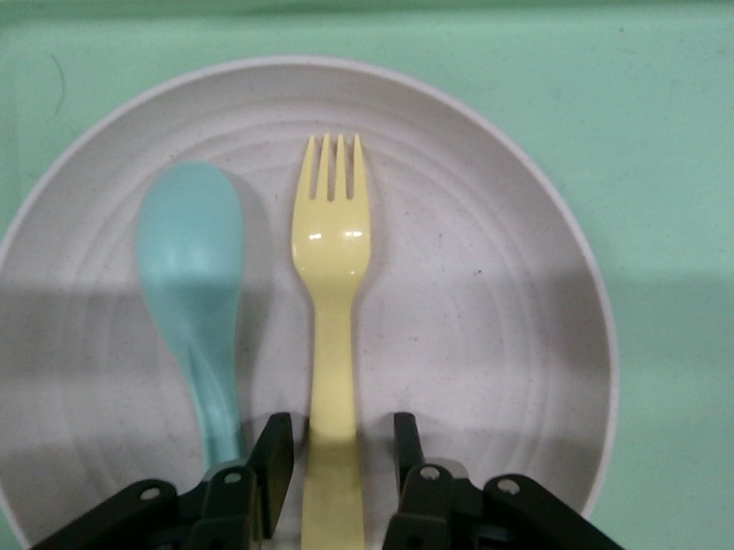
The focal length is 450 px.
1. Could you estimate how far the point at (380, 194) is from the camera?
approximately 155 mm
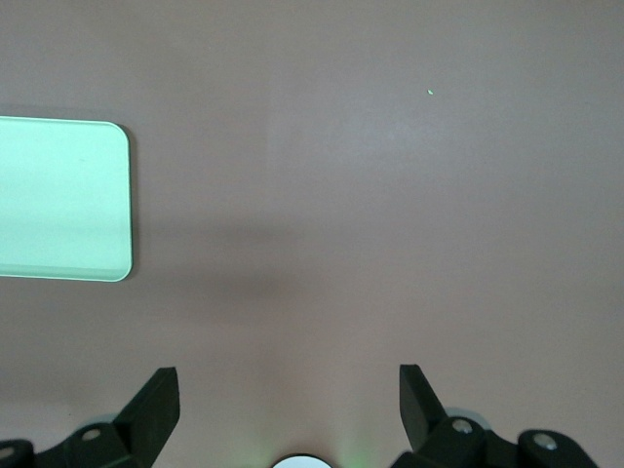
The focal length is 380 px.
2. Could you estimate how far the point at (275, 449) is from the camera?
approximately 709 mm
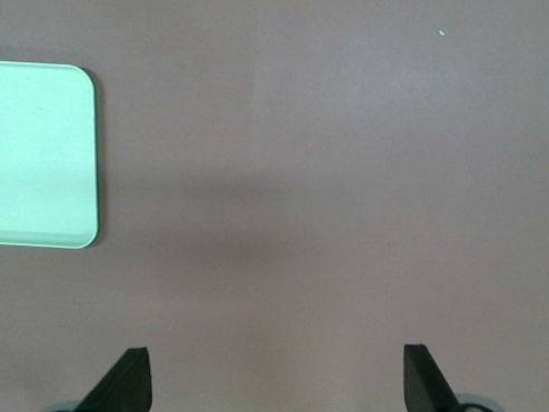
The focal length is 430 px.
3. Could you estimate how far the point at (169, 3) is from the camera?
approximately 591 mm
